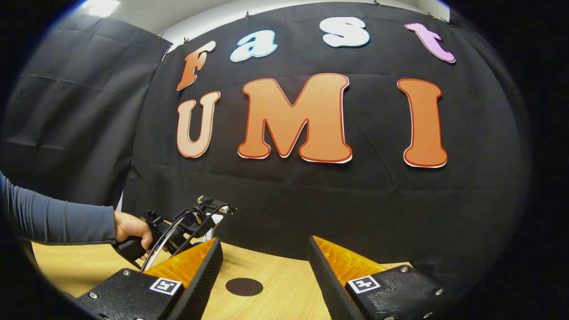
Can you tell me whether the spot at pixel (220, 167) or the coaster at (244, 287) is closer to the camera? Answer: The coaster at (244, 287)
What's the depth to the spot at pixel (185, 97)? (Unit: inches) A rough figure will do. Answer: Approximately 29 in
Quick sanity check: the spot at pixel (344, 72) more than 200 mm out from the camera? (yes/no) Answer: Yes
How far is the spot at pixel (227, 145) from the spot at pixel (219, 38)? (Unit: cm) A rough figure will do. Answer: Approximately 72 cm
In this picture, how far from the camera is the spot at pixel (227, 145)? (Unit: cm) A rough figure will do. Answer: Approximately 60 cm
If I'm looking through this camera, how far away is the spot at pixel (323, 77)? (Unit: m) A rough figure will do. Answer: Approximately 0.49 m
